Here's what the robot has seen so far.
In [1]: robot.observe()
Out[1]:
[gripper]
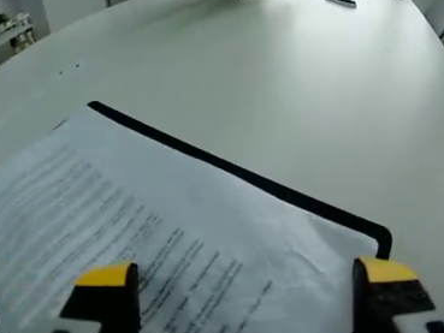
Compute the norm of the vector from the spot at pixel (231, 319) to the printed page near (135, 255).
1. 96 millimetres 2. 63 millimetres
2
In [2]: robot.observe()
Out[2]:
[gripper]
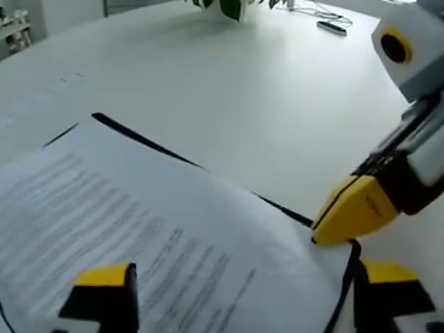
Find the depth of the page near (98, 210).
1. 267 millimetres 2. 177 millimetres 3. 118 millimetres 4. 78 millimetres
2
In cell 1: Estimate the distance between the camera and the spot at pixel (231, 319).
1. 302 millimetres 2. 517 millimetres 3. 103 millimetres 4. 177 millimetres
3
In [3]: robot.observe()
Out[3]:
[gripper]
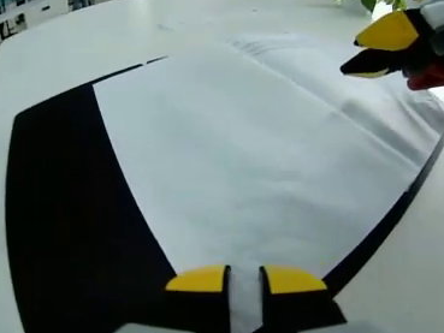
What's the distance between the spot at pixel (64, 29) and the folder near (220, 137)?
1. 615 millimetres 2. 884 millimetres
1
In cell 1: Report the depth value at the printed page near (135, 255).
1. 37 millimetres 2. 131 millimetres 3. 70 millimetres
2
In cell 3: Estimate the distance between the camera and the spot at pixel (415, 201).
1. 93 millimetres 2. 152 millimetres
2
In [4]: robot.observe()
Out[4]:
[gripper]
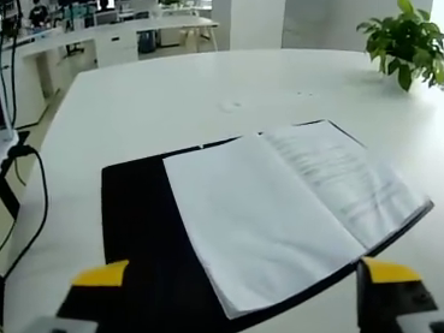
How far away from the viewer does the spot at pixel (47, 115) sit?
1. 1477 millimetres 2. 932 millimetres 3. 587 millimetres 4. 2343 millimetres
4
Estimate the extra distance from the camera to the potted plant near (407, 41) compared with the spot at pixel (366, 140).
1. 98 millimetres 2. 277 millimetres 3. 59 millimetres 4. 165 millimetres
4
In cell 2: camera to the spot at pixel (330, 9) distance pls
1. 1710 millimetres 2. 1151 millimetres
2
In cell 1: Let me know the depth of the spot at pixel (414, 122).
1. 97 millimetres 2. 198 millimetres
2
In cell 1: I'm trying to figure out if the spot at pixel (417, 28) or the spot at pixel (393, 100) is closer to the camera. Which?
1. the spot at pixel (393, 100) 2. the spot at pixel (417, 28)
1
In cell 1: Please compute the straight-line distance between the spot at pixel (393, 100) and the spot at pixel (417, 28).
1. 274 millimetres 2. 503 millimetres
2
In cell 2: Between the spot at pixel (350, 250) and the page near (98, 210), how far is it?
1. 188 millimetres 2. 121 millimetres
1
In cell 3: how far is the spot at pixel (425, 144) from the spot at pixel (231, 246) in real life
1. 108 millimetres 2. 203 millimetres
2
